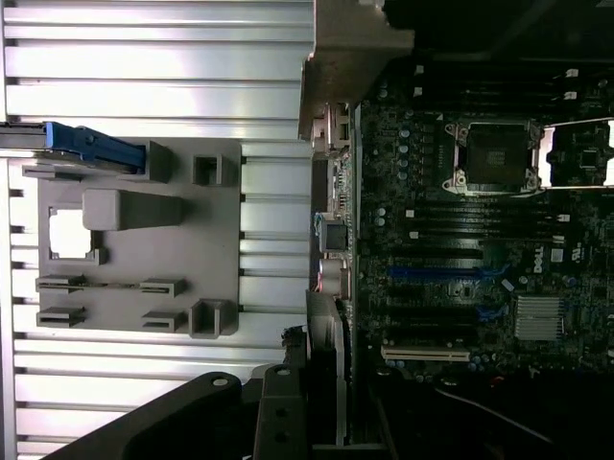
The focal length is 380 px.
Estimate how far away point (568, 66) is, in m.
0.358
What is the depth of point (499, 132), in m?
0.367
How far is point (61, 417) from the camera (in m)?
0.426
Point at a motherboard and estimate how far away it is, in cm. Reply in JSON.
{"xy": [483, 241], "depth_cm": 37.5}
